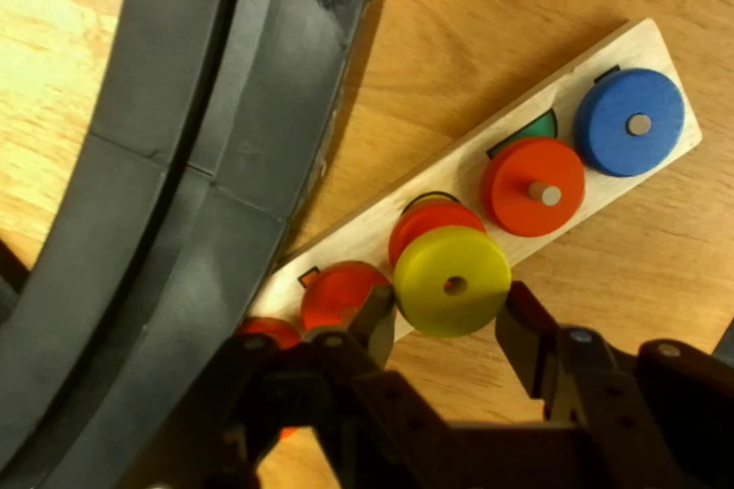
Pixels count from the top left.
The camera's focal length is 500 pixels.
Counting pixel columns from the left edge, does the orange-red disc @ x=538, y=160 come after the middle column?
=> yes
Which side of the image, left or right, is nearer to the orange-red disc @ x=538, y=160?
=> right
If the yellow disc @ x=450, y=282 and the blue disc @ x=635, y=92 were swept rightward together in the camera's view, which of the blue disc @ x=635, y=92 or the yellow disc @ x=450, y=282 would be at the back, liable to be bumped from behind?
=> the yellow disc
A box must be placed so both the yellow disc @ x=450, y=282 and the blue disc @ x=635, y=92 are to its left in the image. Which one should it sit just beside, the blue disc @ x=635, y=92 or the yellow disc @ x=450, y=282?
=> the blue disc
